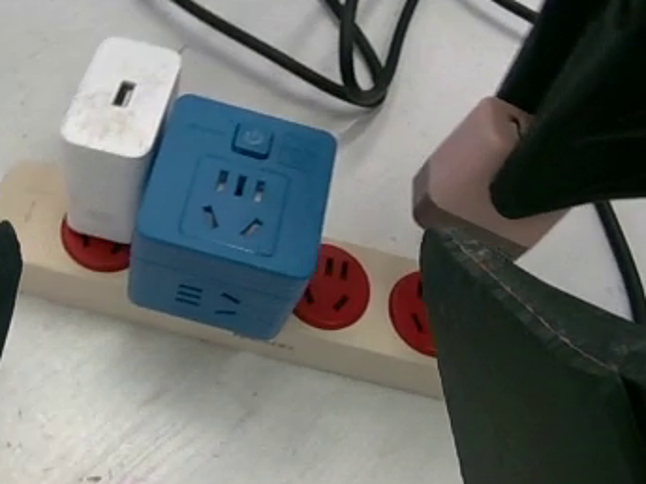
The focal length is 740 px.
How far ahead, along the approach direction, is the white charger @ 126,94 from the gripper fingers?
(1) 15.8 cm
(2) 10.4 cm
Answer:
(2) 10.4 cm
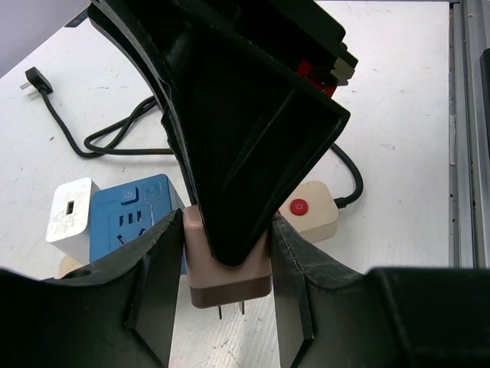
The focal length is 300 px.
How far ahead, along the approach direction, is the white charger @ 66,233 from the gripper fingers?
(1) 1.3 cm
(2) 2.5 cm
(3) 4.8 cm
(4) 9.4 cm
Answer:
(2) 2.5 cm
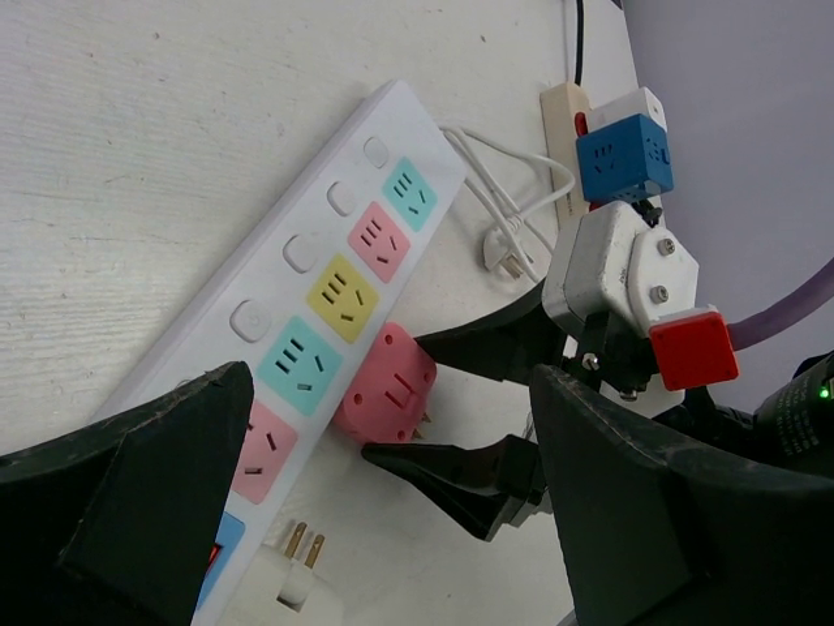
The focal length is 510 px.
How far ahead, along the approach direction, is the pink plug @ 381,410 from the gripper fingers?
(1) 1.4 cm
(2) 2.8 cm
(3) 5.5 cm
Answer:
(3) 5.5 cm
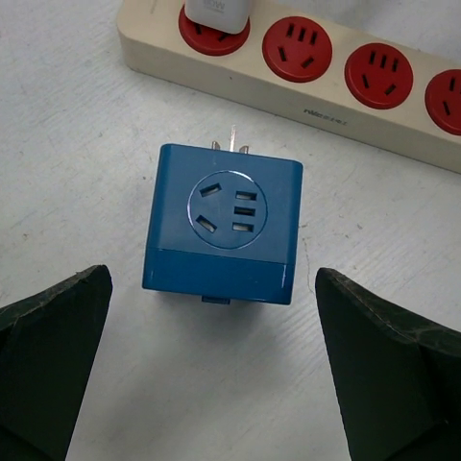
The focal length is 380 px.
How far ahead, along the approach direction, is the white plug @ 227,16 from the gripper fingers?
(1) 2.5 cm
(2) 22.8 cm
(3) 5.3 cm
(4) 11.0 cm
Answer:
(4) 11.0 cm
